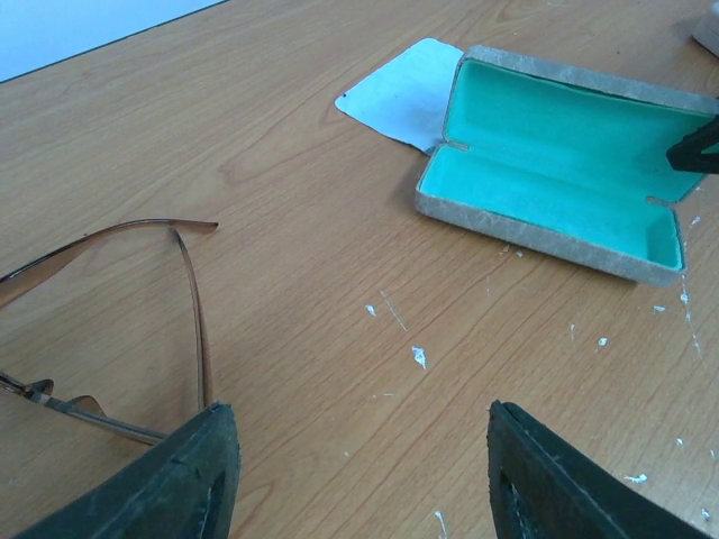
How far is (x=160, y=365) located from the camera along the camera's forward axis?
0.762 feet

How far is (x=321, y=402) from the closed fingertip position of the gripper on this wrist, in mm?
137

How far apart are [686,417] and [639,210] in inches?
5.22

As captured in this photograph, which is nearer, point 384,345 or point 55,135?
point 384,345

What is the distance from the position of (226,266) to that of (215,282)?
0.040ft

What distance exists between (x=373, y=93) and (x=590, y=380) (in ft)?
0.879

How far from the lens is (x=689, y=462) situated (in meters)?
0.220

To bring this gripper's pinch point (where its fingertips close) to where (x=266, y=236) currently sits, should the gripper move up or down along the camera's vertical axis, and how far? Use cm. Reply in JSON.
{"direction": "up", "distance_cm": 5.7}

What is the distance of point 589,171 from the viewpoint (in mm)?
291

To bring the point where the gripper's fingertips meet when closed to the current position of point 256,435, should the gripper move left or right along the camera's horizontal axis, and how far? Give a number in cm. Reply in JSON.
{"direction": "left", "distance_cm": 5.0}

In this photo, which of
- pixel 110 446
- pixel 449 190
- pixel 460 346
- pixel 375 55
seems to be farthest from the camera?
pixel 375 55

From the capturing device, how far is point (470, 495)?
0.678 feet

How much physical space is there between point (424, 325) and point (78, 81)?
340mm

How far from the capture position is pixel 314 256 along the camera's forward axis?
0.901 ft

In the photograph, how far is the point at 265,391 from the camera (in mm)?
228

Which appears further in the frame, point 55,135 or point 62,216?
point 55,135

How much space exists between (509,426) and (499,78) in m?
0.244

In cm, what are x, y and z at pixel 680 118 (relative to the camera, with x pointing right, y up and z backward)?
(18.4, 8.7, -24.7)

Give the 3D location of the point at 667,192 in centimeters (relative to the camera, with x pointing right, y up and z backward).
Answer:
(20.1, 5.1, -28.0)

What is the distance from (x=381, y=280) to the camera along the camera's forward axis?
268 mm

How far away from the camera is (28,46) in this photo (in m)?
0.382

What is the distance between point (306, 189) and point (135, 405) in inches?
6.66

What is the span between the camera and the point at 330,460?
212 millimetres

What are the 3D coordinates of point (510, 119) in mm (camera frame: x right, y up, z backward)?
(101, 99, -285)

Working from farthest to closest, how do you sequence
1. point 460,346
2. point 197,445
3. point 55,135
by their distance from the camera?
point 55,135
point 460,346
point 197,445

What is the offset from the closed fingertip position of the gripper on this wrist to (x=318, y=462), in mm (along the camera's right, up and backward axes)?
(-19, -57, -116)

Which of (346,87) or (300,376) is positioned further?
(346,87)
